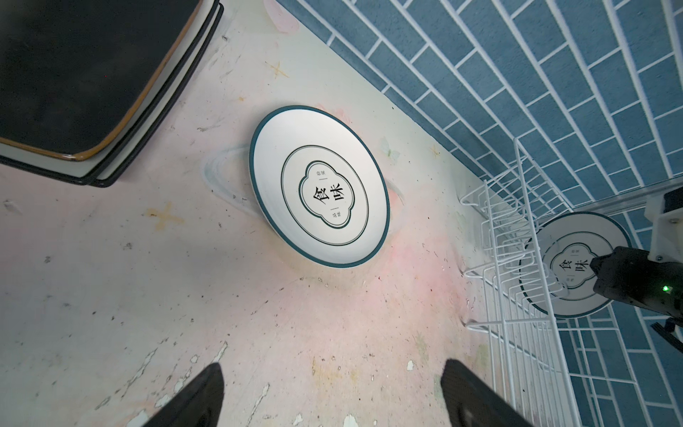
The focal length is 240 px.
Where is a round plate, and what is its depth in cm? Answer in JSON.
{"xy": [316, 175], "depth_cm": 28.5}
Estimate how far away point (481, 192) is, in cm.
54.8
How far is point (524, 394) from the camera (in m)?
0.407
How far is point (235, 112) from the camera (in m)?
0.246
